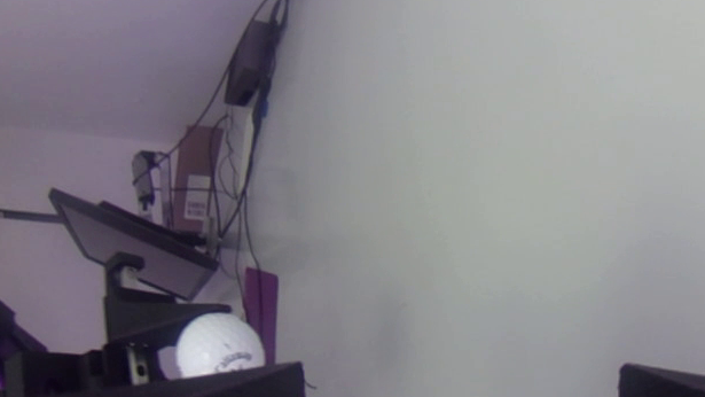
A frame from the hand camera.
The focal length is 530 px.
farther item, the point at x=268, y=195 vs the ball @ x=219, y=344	point at x=268, y=195
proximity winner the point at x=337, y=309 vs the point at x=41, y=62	point at x=337, y=309
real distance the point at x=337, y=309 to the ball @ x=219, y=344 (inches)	13.7
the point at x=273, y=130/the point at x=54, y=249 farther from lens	point at x=54, y=249
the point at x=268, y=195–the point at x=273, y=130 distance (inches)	4.8
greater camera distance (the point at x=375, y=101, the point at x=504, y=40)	point at x=375, y=101
